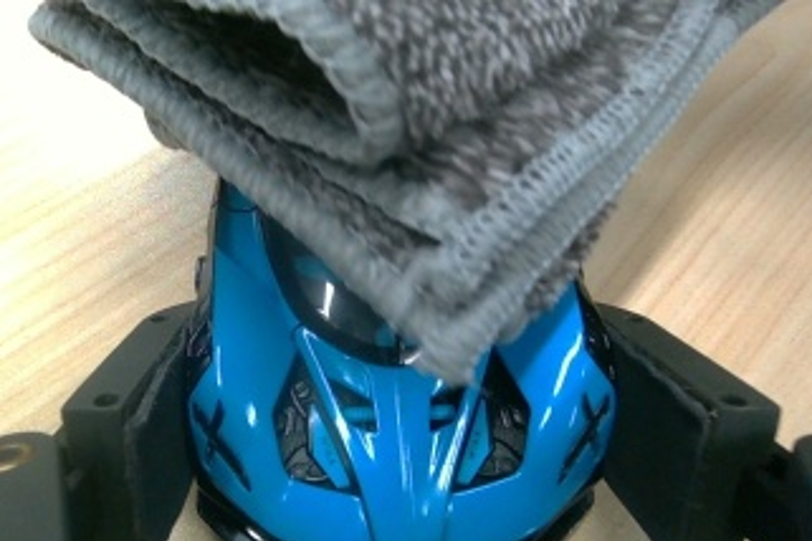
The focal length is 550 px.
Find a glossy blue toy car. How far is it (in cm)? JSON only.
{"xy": [390, 479], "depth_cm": 7.5}
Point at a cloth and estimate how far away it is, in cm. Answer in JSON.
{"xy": [436, 130], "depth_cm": 5.9}
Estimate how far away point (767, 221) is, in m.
0.128
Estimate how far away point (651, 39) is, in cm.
7.1
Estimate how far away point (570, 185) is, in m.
0.063
